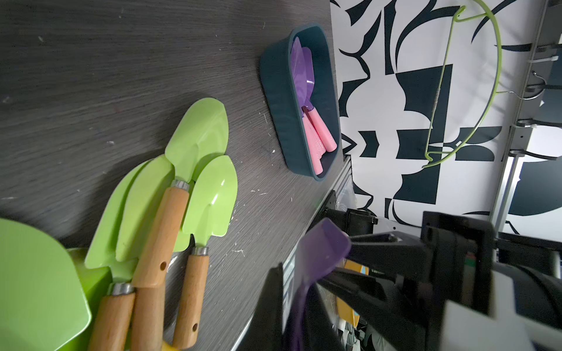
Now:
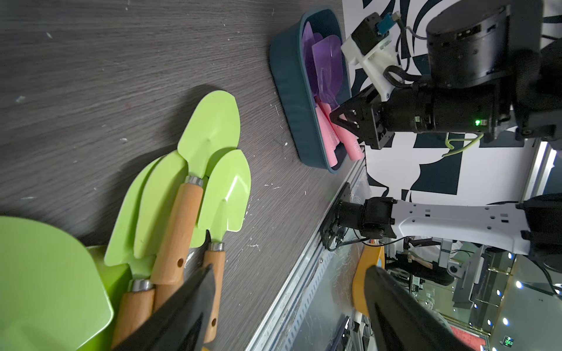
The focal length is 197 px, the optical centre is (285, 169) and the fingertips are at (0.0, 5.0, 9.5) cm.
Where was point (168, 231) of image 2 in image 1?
[152, 234]
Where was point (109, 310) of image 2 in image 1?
[86, 313]
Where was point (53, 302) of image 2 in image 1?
[27, 305]
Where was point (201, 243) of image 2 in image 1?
[185, 247]
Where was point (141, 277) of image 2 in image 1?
[122, 281]
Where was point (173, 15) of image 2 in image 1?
[166, 25]
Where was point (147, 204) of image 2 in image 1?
[131, 207]
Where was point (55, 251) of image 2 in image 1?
[34, 252]
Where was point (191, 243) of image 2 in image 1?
[175, 247]
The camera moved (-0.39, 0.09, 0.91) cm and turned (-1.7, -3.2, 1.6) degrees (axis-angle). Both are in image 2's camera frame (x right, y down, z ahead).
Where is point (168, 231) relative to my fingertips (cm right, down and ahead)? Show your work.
Match in image 1: (152, 234)
Lens distortion: small
Without the rotation = (152, 234) rotated by (1.7, 3.2, -1.6) degrees = (170, 229)
Disparity in x = 170 - 168 = 2 px, too small to triangulate
Estimated depth ≈ 16.6 cm
Right of the camera ≈ -9.9 cm
Down from the camera ≈ 4.9 cm
Offset = (right, down, depth) - fingertips = (-9.9, 4.9, 16.6) - (0.0, 5.0, 9.5) = (-9.9, -0.1, 7.1) cm
If I closed now, would that point be between the fingertips? no
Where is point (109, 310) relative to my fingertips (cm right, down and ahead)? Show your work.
Match in image 1: (86, 313)
Lens distortion: small
Without the rotation = (86, 313) rotated by (1.7, 3.2, -1.6) degrees = (114, 302)
Disparity in y = 302 - 310 = -8 px, too small to triangulate
Estimated depth ≈ 14.2 cm
Right of the camera ≈ -12.8 cm
Down from the camera ≈ 9.6 cm
Offset = (right, down, depth) - fingertips = (-12.8, 9.6, 14.2) - (0.0, 5.0, 9.5) = (-12.8, 4.6, 4.7) cm
If I closed now, would that point be between the fingertips? no
